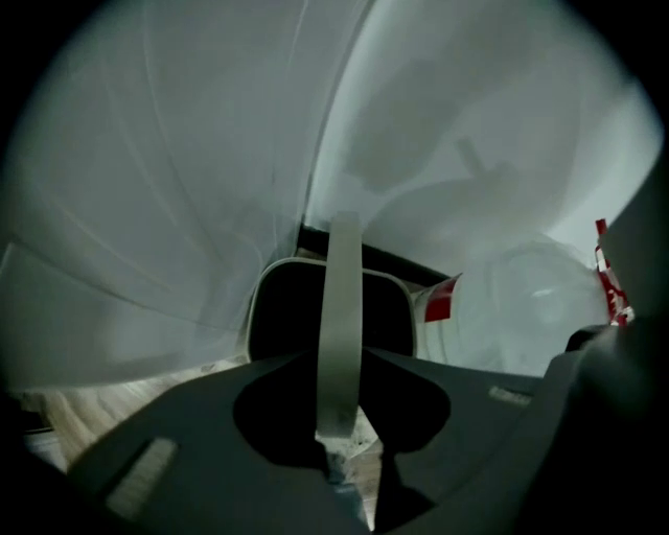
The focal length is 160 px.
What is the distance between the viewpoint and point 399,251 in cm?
38.7

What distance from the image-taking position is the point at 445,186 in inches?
8.54

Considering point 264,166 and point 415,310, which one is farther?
point 415,310

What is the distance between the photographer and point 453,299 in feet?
0.686

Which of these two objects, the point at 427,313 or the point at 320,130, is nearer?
the point at 320,130

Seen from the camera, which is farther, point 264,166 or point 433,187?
point 433,187

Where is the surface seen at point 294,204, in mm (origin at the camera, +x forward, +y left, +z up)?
(224, 64, 97)

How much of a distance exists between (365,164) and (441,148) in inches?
4.61

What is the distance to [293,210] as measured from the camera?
0.766 ft

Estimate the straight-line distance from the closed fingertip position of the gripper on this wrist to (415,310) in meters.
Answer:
0.219

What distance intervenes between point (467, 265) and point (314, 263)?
0.440 meters

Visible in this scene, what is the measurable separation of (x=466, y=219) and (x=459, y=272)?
8.71 inches

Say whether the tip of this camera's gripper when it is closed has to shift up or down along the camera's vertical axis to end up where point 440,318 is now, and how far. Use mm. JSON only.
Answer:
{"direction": "down", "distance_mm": 25}

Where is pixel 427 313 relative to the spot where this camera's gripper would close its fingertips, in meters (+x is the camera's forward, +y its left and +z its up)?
(0.134, -0.146, -0.025)

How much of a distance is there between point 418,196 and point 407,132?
0.114 metres

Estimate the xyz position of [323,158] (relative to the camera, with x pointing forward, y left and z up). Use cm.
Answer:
(22.0, 2.1, 17.5)

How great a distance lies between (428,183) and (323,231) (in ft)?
0.789

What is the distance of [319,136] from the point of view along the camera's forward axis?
0.188 metres

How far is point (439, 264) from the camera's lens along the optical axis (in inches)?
15.88

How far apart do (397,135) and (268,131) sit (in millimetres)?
181

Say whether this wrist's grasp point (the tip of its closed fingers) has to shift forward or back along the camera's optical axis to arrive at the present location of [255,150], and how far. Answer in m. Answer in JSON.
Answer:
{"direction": "back", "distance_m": 0.028}

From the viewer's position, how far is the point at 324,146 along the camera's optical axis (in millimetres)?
203

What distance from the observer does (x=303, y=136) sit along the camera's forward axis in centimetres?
13.7

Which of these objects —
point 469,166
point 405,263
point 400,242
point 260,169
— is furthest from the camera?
point 405,263

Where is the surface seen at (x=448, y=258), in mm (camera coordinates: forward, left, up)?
(372, -301, 26)

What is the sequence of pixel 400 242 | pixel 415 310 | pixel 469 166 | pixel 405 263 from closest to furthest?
1. pixel 469 166
2. pixel 415 310
3. pixel 400 242
4. pixel 405 263

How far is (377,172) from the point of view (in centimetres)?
22.7
